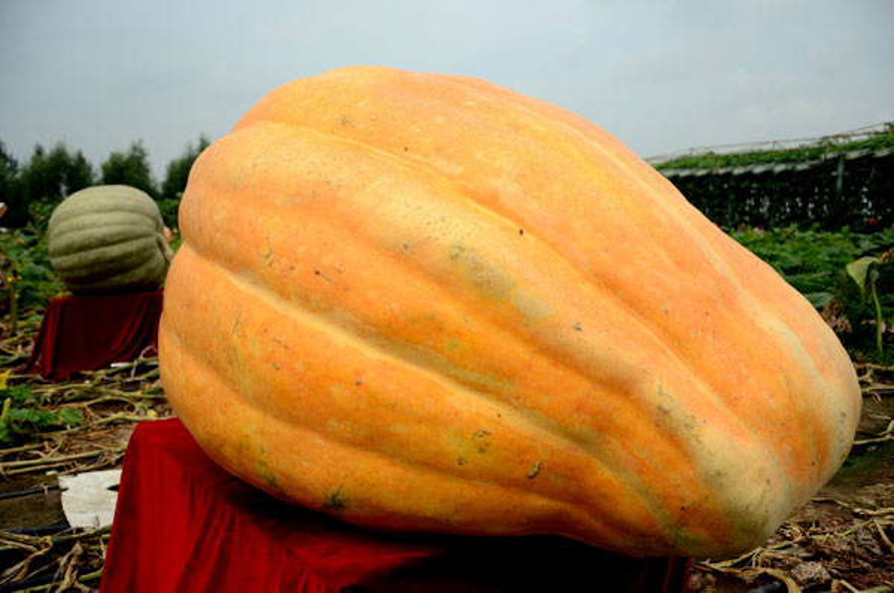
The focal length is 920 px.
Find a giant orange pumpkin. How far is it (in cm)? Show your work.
Position in the image: (487, 324)
Opposite edges: (184, 228), (845, 443)
Size in the image = sqrt((845 - 184)^2 + (443 - 228)^2) = 695 px
Actual size ≈ 117.7 cm
Distance from the camera = focal length * actual size / size in the image = 920 * 117.7 / 695 = 155.8 cm
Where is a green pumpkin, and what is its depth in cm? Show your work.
Position in the image: (109, 242)
Opposite edges: (49, 230), (172, 254)
Size in the image = sqrt((172 - 49)^2 + (254 - 230)^2) = 125 px
Actual size ≈ 48.4 cm
Distance from the camera = focal length * actual size / size in the image = 920 * 48.4 / 125 = 356.2 cm
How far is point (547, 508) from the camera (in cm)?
156.1
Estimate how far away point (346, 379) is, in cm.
153.9
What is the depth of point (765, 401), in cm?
153.9
